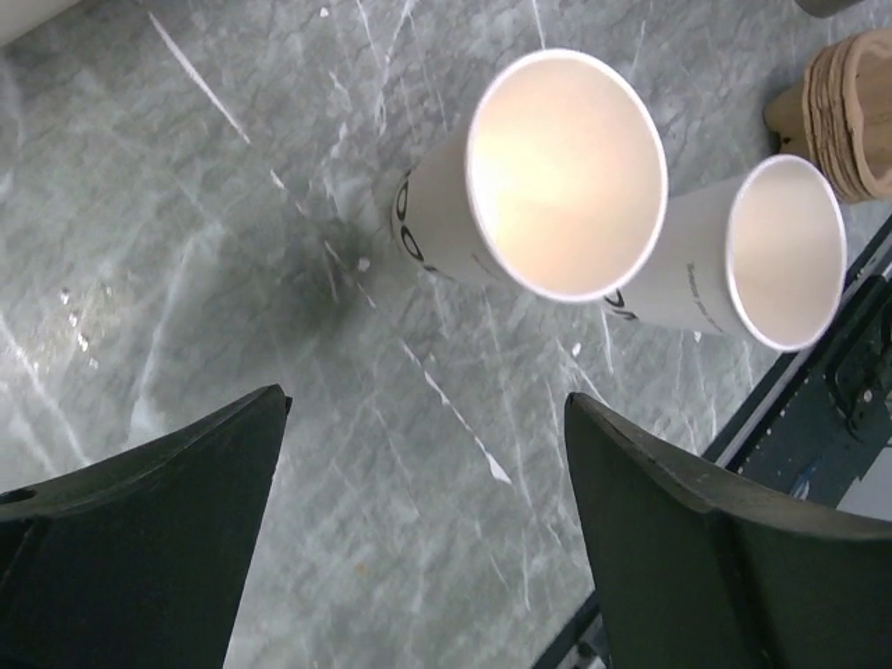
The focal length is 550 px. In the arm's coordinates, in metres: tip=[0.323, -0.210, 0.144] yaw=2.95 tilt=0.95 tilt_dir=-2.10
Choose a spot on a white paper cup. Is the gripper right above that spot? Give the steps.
White paper cup: pixel (544, 195)
Going straight down, the gripper lands at: (320, 372)
Gap right in the picture ≈ 0.083 m
Gap up in the picture ≈ 0.081 m
Picture right, in the arm's axes = (cos(yaw), sin(yaw)) = (cos(2.95), sin(2.95)) = (-0.982, 0.190)
Picture up, in the arm's axes = (-sin(yaw), cos(yaw)) = (-0.190, -0.982)
Move = gap right · picture right + gap up · picture up = 0.083 · (-0.982, 0.190) + 0.081 · (-0.190, -0.982) = (-0.097, -0.064) m
New position = tip + move = (0.323, -0.210) + (-0.097, -0.064) = (0.226, -0.274) m
Distance to move = √((-0.097)² + (-0.064)²) = 0.116 m
Lined up (within 0.02 m)? 0.116 ≥ 0.02, so no
